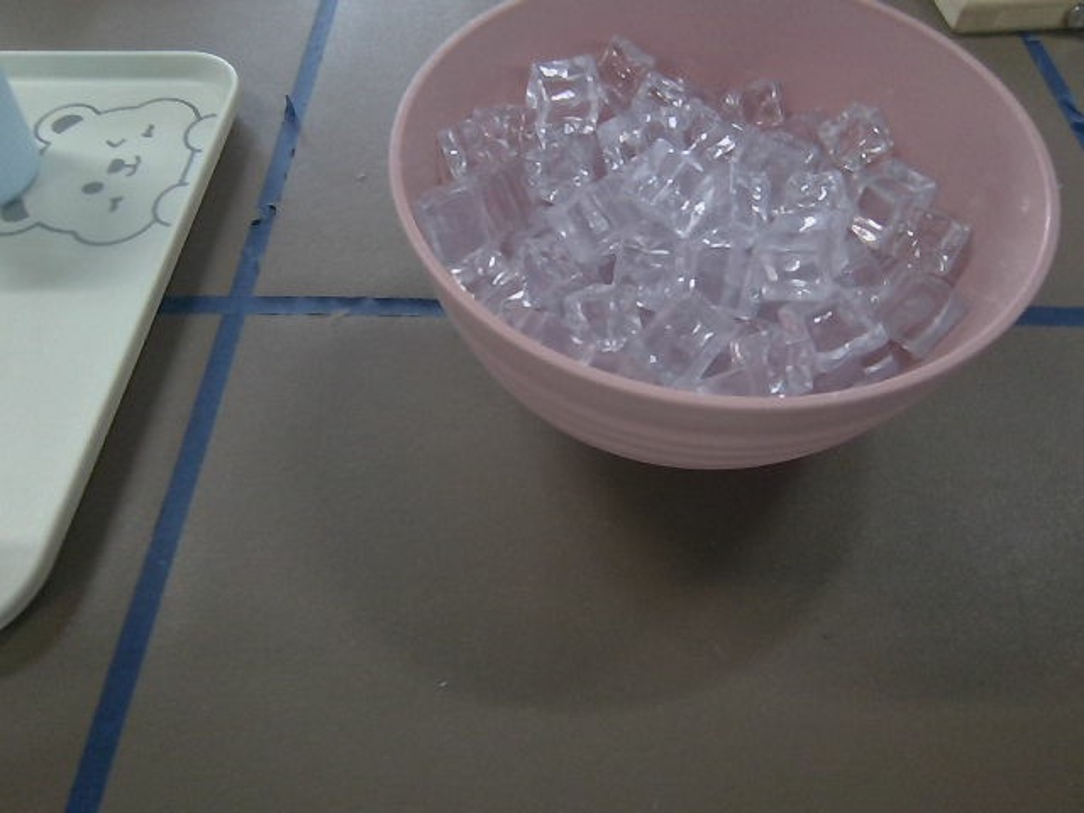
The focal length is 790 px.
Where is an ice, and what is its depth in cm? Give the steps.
Pixel: (563, 85)
Endpoints: (525, 97), (601, 93)
Span in pixels = sqrt((601 - 525)^2 + (97 - 93)^2) = 76 px
Real span: about 2.9 cm
Distance from the camera = focal length * real span / span in pixels = 790 * 2.9 / 76 = 30.1 cm
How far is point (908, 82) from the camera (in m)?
0.28
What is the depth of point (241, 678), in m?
0.25
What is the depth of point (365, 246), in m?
0.35
